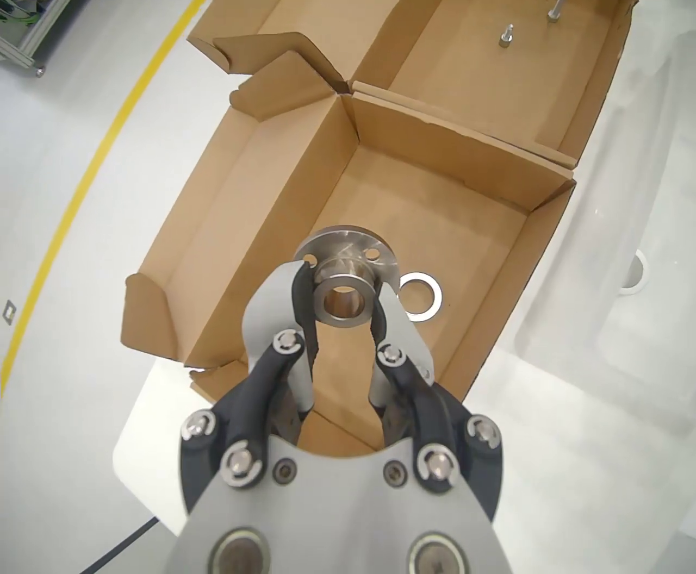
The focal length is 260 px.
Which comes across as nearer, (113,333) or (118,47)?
(113,333)

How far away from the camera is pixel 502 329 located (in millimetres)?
196

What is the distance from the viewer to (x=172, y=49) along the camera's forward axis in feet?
4.358

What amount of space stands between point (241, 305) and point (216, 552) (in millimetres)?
243

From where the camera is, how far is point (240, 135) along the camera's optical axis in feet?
1.325

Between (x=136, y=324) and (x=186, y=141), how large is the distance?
1.330 m

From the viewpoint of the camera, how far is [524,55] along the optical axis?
0.274m

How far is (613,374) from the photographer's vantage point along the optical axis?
0.232 m

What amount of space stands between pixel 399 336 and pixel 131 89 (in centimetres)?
209.0

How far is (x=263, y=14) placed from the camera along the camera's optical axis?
0.336m

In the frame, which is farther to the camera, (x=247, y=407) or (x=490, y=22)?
(x=490, y=22)

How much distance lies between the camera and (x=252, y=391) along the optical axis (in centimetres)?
7.3

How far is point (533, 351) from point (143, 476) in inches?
19.45

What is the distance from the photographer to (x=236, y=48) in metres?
0.280

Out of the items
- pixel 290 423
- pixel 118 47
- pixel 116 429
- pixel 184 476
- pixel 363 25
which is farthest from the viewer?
pixel 118 47

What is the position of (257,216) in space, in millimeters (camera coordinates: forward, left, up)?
(260, 83, 75)

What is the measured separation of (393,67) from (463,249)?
22.8 centimetres

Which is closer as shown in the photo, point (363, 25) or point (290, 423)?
point (290, 423)

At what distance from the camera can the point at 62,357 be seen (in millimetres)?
1279

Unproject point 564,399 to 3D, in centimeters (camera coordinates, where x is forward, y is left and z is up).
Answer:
(23.9, -21.7, -10.6)

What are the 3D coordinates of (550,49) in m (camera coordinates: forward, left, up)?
(0.268, -0.244, 0.279)

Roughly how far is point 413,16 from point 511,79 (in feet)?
0.433

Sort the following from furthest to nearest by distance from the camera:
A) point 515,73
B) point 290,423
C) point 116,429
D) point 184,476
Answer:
1. point 116,429
2. point 515,73
3. point 290,423
4. point 184,476
